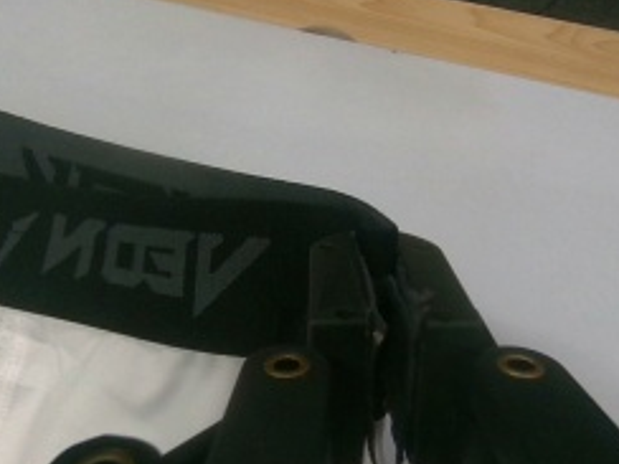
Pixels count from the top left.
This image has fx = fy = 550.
- the surface at (353, 257)/the surface at (150, 3) closer to camera: The surface at (353, 257).
- depth order the surface at (150, 346) vs the surface at (287, 363) - farther: The surface at (150, 346).
- closer to camera (the surface at (417, 444) vs the surface at (270, 171)): The surface at (417, 444).
- depth at the surface at (465, 419): 7.4 cm.
- distance between the surface at (353, 257) and the surface at (150, 346): 11.9 cm.
- point-to-point distance the surface at (287, 363)–the surface at (150, 3): 31.4 cm.
- direct distance the surface at (417, 444)–the surface at (465, 419): 0.9 cm.
